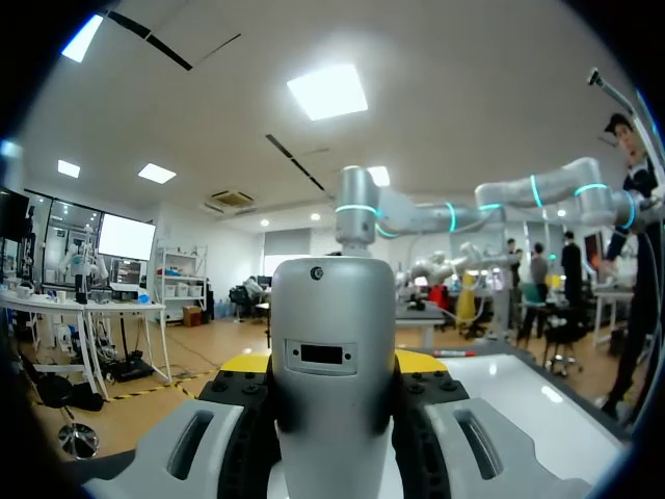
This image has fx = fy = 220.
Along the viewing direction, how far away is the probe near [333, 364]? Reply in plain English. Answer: It's 0.2 ft away.
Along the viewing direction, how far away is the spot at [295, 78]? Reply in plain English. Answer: It's 4.3 ft away.
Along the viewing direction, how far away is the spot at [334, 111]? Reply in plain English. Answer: It's 5.8 ft away.
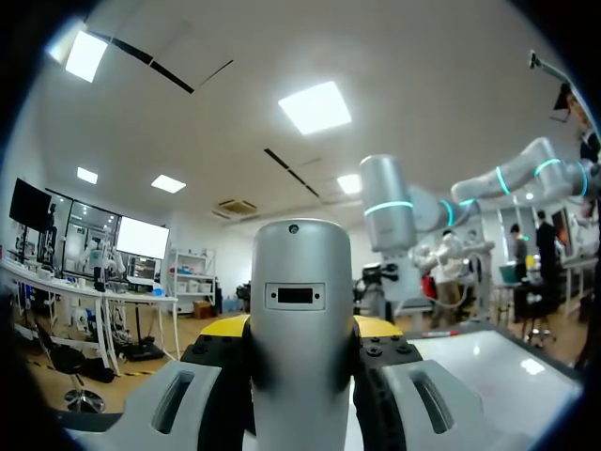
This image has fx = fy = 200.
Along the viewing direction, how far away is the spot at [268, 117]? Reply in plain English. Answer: It's 6.4 ft away.
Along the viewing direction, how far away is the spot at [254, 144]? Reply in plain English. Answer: It's 7.8 ft away.
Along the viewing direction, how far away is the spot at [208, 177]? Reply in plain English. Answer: It's 9.9 ft away.
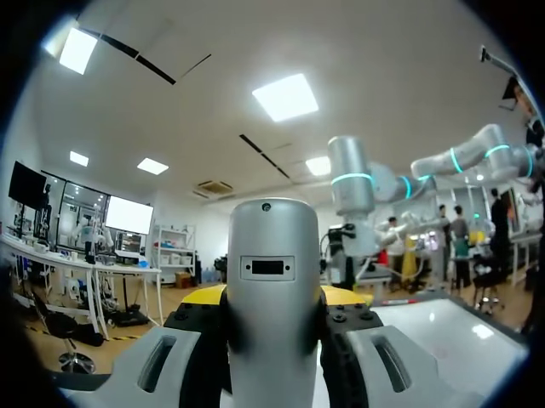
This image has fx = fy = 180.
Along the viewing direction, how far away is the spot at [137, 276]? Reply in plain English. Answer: It's 5.2 ft away.
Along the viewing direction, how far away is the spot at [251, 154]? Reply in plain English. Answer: It's 9.9 ft away.
